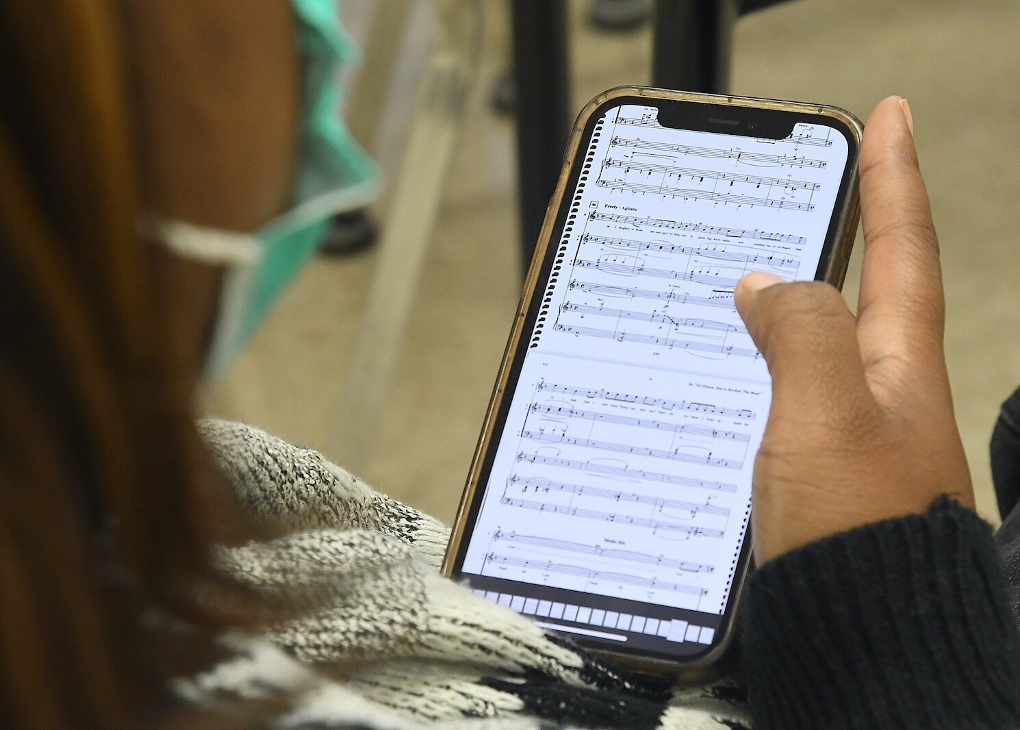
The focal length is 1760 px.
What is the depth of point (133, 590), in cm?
29.0
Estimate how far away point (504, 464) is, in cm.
41.9
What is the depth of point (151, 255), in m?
0.276
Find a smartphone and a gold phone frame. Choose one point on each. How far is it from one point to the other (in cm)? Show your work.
Smartphone: pixel (647, 368), depth ≈ 41.6 cm
Gold phone frame: pixel (532, 282), depth ≈ 42.9 cm
Gap in the image plane ≈ 3.4 cm
Depth gap = 42.9 - 41.6 = 1.3 cm
Total distance = √(gap in the image plane² + depth gap²) = √(3.4² + 1.3²) = 3.6 cm
